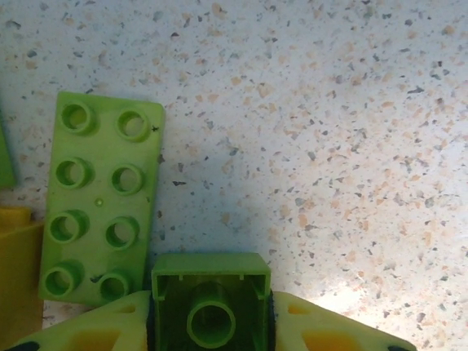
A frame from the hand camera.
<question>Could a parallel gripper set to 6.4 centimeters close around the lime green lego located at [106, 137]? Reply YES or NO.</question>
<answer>YES</answer>
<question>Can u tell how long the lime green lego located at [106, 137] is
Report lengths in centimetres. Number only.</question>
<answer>6.2</answer>
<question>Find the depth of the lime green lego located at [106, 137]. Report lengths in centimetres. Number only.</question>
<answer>9.4</answer>
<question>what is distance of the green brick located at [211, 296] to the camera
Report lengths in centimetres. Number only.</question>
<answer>8.6</answer>
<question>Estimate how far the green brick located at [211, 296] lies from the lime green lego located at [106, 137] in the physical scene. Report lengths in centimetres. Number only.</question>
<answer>5.5</answer>
